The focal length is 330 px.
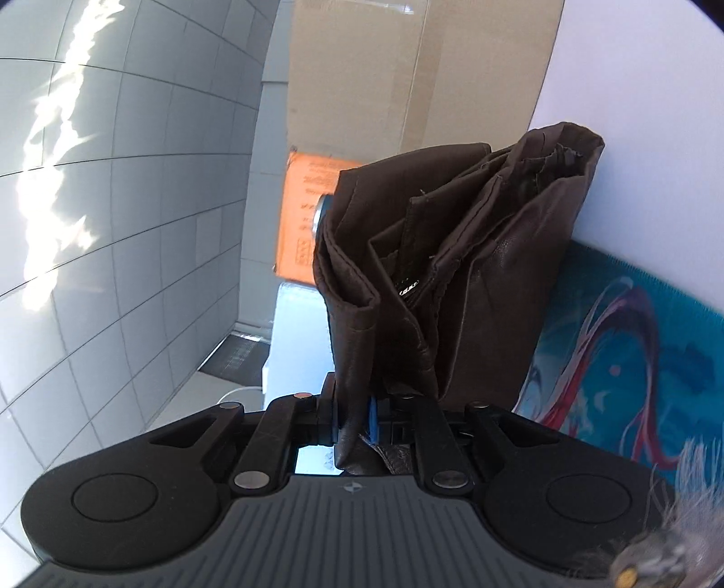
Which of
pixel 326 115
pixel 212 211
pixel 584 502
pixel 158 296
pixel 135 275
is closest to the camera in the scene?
pixel 584 502

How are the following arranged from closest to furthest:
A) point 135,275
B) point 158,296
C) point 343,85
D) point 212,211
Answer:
point 343,85, point 135,275, point 158,296, point 212,211

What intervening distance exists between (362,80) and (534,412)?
1.168ft

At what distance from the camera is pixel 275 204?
4.082 m

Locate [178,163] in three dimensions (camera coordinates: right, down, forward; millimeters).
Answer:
(-1476, -1187, 2486)

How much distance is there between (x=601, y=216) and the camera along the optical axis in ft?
0.556

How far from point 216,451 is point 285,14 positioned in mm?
4669

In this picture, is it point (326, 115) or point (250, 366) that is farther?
point (250, 366)

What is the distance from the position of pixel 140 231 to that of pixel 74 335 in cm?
96.9

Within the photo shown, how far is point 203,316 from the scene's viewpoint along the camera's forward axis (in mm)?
3694

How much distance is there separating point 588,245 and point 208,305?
13.304 feet

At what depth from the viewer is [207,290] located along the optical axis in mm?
3682

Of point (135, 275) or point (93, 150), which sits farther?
point (135, 275)

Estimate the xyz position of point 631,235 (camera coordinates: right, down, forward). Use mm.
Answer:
(159, -37, 138)

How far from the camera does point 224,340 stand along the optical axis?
440.7 centimetres

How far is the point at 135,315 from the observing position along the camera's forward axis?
2.376m

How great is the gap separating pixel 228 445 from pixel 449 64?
0.371 meters

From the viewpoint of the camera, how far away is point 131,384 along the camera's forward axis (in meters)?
2.424

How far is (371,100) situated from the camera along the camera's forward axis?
32.4 cm

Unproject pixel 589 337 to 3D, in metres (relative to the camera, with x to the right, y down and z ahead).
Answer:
(0.146, 0.022, 0.166)

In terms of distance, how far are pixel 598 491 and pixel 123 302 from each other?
2.799 m

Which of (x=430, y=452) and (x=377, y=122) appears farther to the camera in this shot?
(x=377, y=122)

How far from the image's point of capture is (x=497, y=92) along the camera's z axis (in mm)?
285
